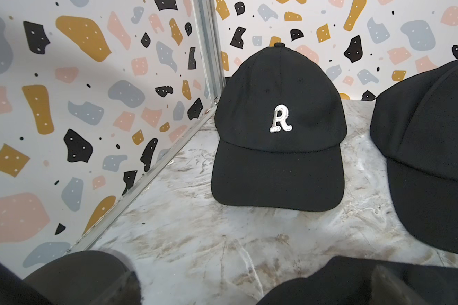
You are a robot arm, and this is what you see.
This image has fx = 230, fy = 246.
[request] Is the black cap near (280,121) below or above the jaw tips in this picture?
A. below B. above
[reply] B
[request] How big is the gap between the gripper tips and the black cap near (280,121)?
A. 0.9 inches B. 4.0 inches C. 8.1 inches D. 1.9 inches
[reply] C
